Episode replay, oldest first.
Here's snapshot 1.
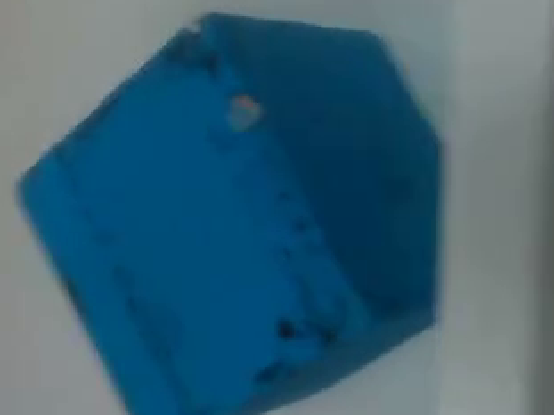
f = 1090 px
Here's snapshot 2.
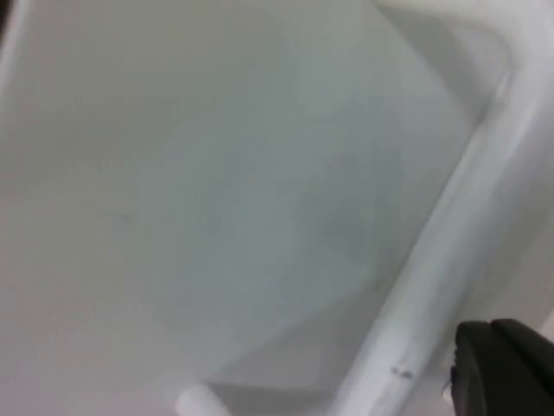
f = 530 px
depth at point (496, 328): 11.5cm
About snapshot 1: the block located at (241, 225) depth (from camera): 16.0cm
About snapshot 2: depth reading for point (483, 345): 10.6cm
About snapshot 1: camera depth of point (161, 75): 16.6cm
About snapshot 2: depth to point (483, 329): 11.4cm
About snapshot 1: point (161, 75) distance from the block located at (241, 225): 2.6cm
